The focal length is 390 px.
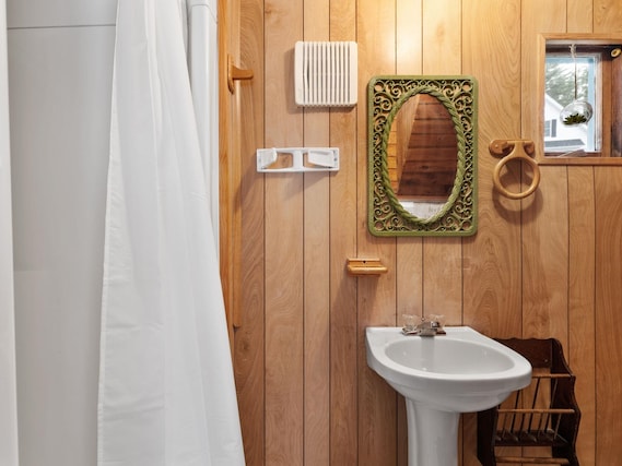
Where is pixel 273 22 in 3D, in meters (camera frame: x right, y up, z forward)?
(-0.15, 0.84, 1.54)

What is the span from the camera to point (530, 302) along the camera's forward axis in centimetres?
156

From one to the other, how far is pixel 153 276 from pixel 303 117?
1121 mm

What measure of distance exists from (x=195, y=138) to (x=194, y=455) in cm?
53

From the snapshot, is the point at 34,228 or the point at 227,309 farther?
the point at 227,309

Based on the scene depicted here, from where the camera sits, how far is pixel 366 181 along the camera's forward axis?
1.54 m

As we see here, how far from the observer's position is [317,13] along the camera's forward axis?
5.05ft

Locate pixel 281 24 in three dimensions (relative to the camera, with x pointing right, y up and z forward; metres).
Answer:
(-0.12, 0.83, 1.54)

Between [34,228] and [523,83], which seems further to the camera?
[523,83]

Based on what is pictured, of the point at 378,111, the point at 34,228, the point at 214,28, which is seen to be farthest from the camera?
the point at 378,111

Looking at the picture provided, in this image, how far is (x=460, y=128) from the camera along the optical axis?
5.02 ft

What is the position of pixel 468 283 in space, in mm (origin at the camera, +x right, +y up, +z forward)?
(628, -201, 1557)

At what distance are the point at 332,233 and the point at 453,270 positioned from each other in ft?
1.65

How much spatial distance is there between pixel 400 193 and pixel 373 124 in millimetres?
291

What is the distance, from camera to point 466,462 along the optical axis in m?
1.55

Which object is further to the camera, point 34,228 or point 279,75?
point 279,75

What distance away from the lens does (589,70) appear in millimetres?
1641

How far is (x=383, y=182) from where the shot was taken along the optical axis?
154 cm

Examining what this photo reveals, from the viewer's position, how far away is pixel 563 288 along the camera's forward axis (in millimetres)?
1565

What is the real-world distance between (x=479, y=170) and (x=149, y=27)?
1.33 meters

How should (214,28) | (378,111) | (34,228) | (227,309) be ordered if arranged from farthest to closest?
(378,111), (227,309), (214,28), (34,228)

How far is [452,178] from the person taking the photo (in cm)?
154

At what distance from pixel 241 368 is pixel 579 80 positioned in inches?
72.1
